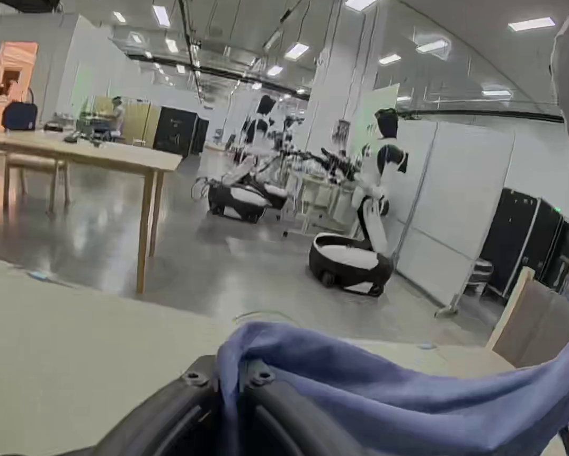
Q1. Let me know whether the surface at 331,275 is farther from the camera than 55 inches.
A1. yes

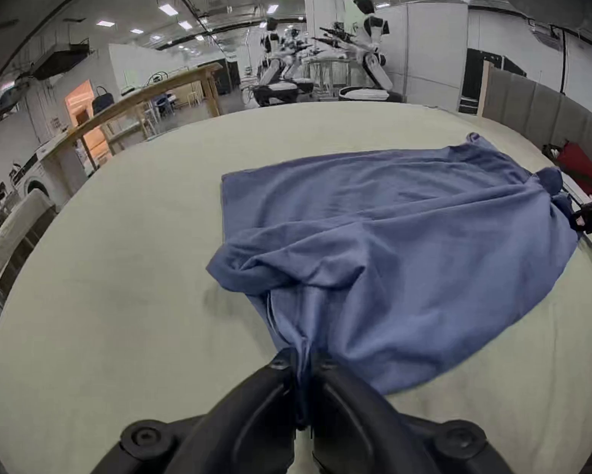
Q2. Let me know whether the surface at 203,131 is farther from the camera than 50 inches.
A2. no

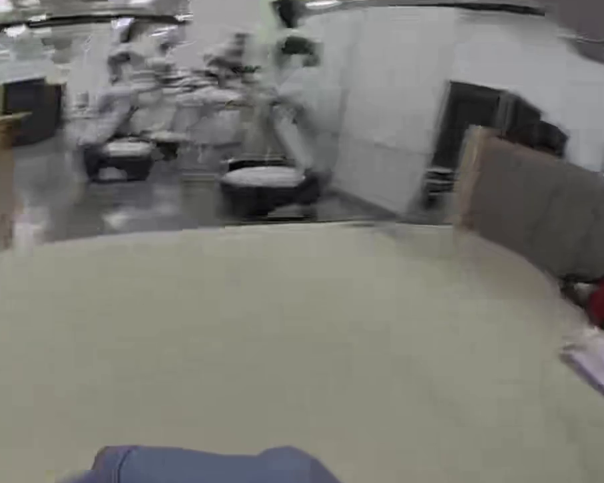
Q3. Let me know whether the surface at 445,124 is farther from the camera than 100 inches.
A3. yes

